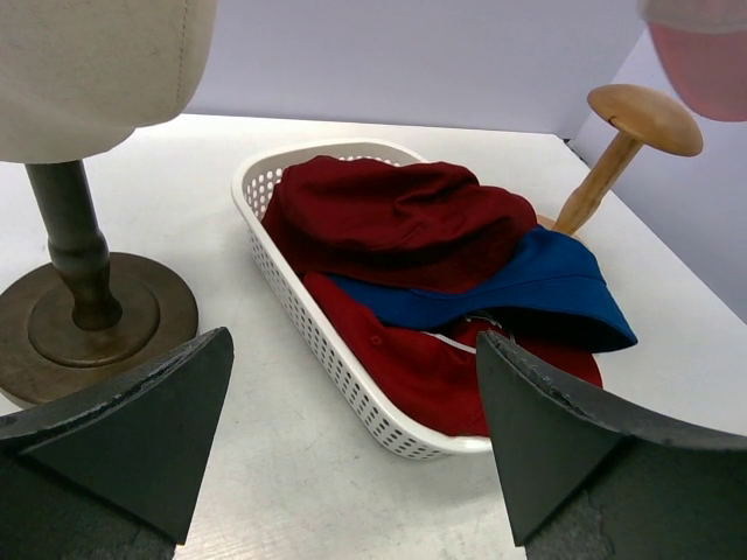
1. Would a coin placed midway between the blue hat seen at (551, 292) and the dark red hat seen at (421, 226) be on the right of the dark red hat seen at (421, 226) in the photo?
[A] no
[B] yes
[B] yes
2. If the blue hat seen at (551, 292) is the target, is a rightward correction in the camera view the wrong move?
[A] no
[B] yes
[A] no
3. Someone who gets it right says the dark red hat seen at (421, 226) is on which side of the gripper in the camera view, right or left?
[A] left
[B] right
[B] right
